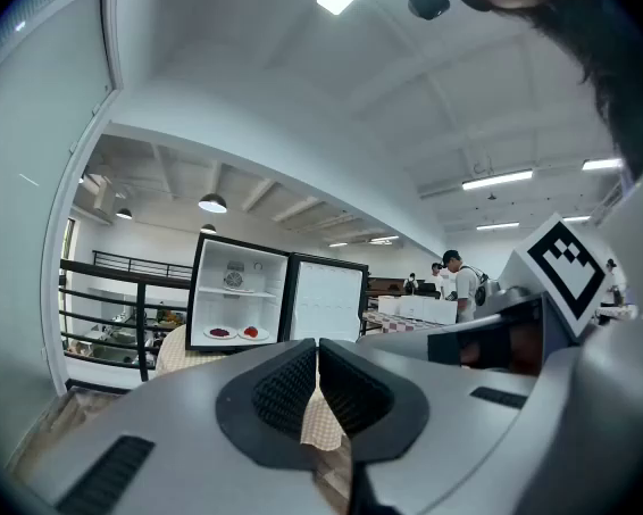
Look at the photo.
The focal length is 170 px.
Q: Tell me which of point <364, 232> and point <285, 374> sits nearer to the lens.
A: point <285, 374>
Q: Tell me if point <465, 337> is nearer to the camera than 0.13 meters.
A: yes
Q: From where this photo was taken, how far away is point <182, 242>? I need it in m. No need to be exact.
A: about 4.34 meters
Q: Which is further into the scene, point <310, 322> or point <441, 357>?
A: point <310, 322>
Q: How far off is point <462, 156> from whoever took this picture? I need it in m. No need to be exact.
A: about 2.51 meters
